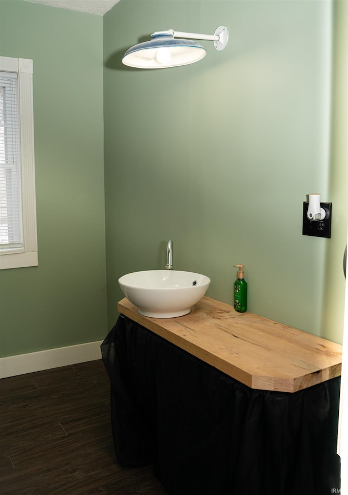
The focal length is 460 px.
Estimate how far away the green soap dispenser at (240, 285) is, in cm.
209.0
